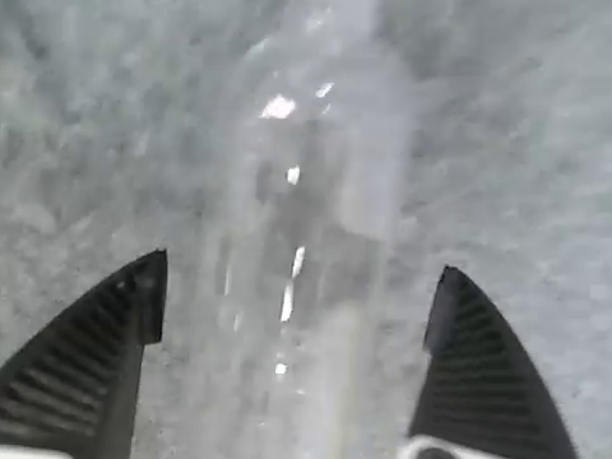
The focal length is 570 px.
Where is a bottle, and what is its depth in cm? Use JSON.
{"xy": [315, 148], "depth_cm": 14.7}
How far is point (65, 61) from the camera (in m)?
0.13
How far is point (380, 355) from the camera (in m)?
0.17
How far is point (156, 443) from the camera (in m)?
0.16
